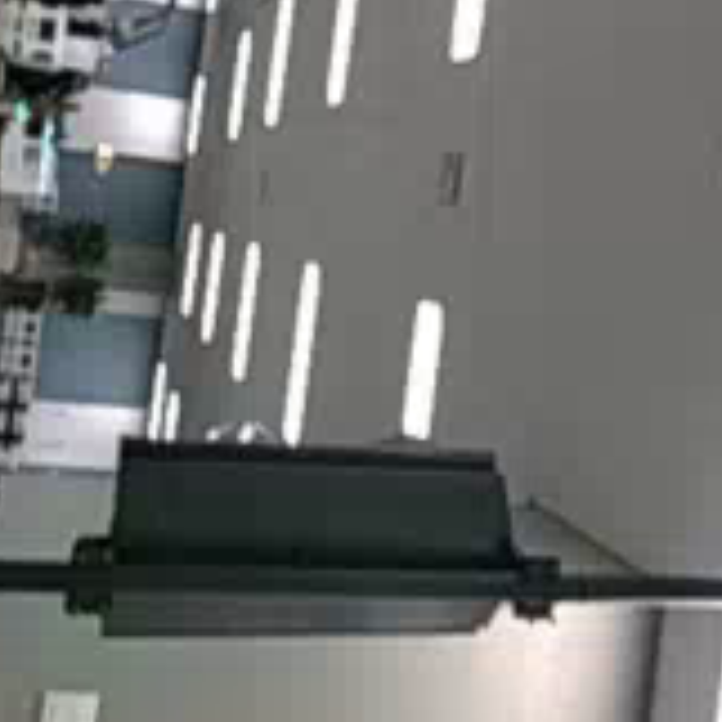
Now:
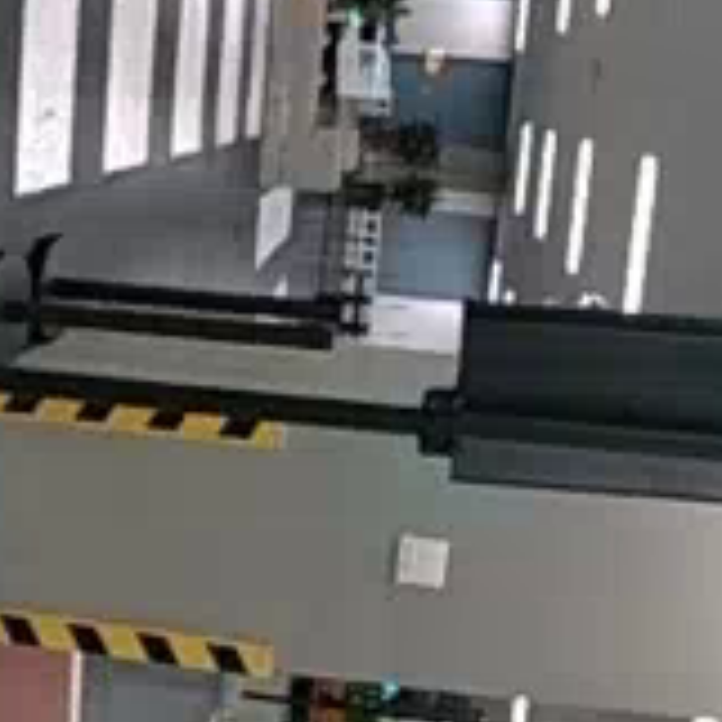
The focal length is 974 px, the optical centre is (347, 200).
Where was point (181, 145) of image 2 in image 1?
out of view
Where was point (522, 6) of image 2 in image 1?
[195, 109]
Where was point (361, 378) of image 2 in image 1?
[3, 527]
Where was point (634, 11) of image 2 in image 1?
[301, 124]
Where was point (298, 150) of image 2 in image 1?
out of view
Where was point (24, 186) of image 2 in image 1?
out of view
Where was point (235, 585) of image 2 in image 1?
out of view
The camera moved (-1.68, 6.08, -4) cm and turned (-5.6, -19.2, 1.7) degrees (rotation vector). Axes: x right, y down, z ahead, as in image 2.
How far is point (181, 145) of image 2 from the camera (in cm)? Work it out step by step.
In image 1: out of view, so can't triangulate
Depth by eye: about 416.9 cm
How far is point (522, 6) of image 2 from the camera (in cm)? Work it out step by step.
In image 1: (195, 109)
Lens distortion: small
Corrected for the turn = (195, 109) rotated by (5.6, 19.2, -1.7) degrees = (521, 10)
Parallax in y = 10 - 6 = 4 px, too small to triangulate
Depth by eye: about 1103.7 cm
